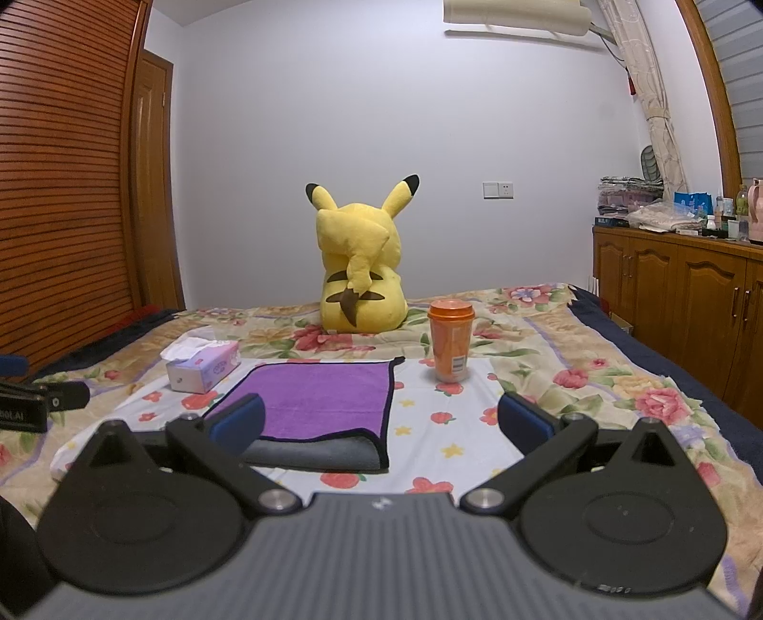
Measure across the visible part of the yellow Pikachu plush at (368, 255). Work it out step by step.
Real size ≈ 35.8 cm
Endpoints: (364, 204), (375, 333)
Apparent size = sqrt((375 - 364)^2 + (333 - 204)^2) = 129 px
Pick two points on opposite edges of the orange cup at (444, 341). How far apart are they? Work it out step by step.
Real size ≈ 6.7 cm
Endpoints: (431, 341), (470, 341)
Apparent size = 470 - 431 = 39 px
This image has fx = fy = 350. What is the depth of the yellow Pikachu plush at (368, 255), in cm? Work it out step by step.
Depth = focal length * real size / apparent size = 350 * 35.8 / 129 = 97.1 cm
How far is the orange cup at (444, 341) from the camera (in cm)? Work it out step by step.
Depth = focal length * real size / apparent size = 350 * 6.7 / 39 = 60.1 cm
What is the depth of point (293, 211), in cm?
190.7
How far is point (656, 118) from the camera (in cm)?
119.8
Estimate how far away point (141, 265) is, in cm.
102.6
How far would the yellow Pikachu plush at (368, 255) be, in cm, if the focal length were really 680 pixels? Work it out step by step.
Depth = focal length * real size / apparent size = 680 * 35.8 / 129 = 188.7 cm
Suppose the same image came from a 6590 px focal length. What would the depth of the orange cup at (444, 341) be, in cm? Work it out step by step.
Depth = focal length * real size / apparent size = 6590 * 6.7 / 39 = 1132.1 cm
